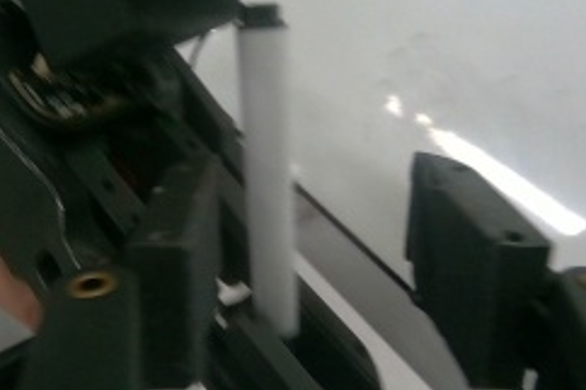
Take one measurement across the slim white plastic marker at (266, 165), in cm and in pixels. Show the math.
True size ≈ 7.1 cm
Edges: (260, 5), (274, 327)
Size in the image = √((274 - 260)² + (327 - 5)²) = 322 px
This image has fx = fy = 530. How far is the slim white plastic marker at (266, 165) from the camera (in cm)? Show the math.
Distance from the camera = focal length × true size / size in the image = 530 × 7.1 / 322 = 11.7 cm
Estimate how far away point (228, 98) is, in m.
0.298
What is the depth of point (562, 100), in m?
0.205
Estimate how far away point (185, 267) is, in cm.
6.9
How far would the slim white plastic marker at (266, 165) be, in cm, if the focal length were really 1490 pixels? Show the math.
Distance from the camera = focal length × true size / size in the image = 1490 × 7.1 / 322 = 32.9 cm
